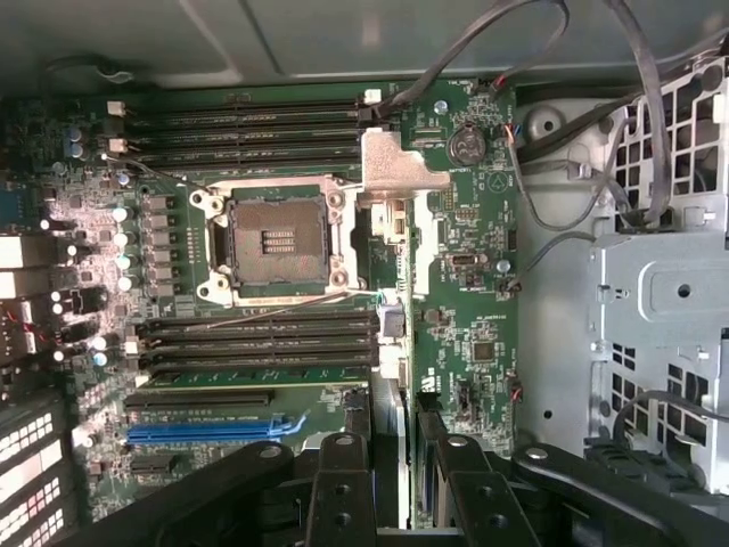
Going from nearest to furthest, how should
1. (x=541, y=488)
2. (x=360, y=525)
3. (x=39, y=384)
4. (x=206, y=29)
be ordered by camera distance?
(x=360, y=525) < (x=541, y=488) < (x=206, y=29) < (x=39, y=384)

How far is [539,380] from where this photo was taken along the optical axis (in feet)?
0.967

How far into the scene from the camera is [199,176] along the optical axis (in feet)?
0.873

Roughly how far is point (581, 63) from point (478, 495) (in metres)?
0.255

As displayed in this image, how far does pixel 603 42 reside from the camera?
0.733ft

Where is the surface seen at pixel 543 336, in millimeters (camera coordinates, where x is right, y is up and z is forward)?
(118, -38, 292)

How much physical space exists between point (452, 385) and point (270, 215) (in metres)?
0.152

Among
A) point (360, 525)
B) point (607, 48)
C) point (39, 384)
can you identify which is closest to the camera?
point (360, 525)

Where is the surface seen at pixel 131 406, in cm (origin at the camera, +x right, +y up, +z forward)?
(-14.2, -7.8, 27.3)

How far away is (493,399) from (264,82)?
0.236 meters

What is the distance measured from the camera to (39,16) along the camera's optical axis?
0.187 m

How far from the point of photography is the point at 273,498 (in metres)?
0.095

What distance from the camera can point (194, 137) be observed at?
263 mm

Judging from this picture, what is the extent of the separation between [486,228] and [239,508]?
0.219 m

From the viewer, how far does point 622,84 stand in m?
0.273

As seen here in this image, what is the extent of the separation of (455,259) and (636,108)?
0.133 m

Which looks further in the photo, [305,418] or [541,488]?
[305,418]

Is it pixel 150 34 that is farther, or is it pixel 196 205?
pixel 196 205

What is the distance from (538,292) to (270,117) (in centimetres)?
19.8

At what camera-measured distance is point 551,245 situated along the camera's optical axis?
279 mm

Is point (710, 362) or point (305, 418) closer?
point (710, 362)

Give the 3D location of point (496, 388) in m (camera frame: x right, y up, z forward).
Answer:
(0.083, -0.068, 0.279)

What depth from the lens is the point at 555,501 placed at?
0.314 feet
